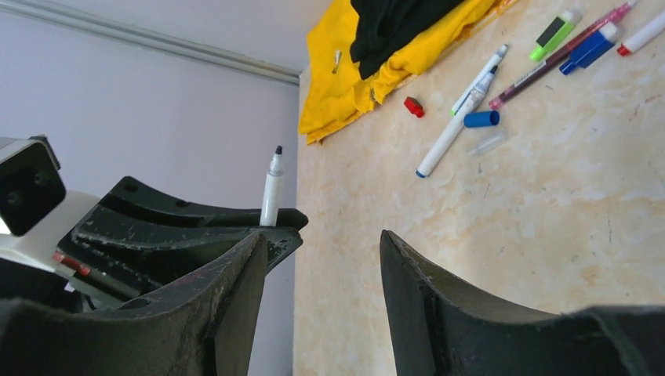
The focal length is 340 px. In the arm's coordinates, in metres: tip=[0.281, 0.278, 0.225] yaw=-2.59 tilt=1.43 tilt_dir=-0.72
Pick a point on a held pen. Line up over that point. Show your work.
Held pen: at (271, 188)
Where the gripper would land: (597, 267)
Gap right in the picture ≈ -0.034 m
Gap up in the picture ≈ 0.033 m
Picture right, in the arm's axes = (cos(yaw), sin(yaw)) = (cos(-2.59), sin(-2.59)) = (-0.852, -0.524)
Picture up, in the arm's axes = (-sin(yaw), cos(yaw)) = (0.524, -0.852)
Move = gap right × picture right + gap up × picture up = -0.034 × (-0.852, -0.524) + 0.033 × (0.524, -0.852) = (0.046, -0.010) m
Goal = tip + move = (0.281, 0.278) + (0.046, -0.010) = (0.327, 0.268) m
Distance to move = √(0.046² + (-0.010)²) = 0.047 m
Already lined up (within 0.02 m)? 0.047 ≥ 0.02, so no
